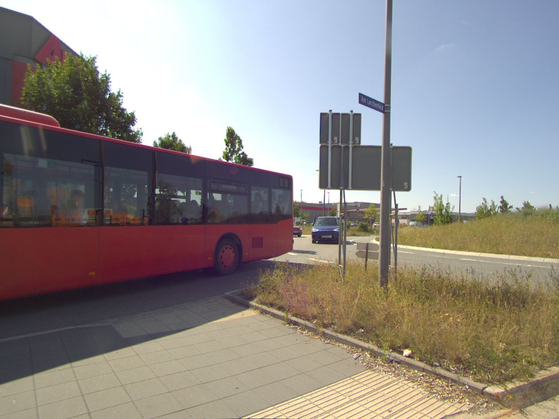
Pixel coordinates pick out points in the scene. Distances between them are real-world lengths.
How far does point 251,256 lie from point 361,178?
395 cm

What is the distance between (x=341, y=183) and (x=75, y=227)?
16.3ft

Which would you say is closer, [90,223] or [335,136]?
[90,223]

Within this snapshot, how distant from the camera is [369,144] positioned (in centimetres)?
723

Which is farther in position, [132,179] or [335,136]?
[132,179]

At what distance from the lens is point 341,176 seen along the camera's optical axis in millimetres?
7186

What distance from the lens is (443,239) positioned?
1650 cm

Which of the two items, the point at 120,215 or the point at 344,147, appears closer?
the point at 120,215

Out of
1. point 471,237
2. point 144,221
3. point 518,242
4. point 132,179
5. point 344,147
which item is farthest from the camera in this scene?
point 471,237

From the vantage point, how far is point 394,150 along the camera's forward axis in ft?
23.9

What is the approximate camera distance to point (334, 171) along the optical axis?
7.20 meters

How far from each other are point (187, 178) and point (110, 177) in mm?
2155

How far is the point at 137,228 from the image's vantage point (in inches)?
255

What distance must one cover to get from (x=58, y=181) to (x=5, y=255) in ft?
5.81

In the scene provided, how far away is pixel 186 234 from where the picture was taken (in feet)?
24.8

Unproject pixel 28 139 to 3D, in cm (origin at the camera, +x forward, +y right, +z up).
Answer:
(492, -374, 100)

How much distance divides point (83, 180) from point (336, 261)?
6148mm

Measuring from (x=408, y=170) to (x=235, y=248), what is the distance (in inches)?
181

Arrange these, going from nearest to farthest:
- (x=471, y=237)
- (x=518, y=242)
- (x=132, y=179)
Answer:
(x=132, y=179) < (x=518, y=242) < (x=471, y=237)

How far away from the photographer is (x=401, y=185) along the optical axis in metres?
7.27

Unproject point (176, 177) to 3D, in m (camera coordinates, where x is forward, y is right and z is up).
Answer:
(9.52, -2.89, 0.86)

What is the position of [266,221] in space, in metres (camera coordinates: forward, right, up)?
(10.27, -0.40, -0.35)

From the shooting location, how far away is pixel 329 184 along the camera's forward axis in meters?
7.24
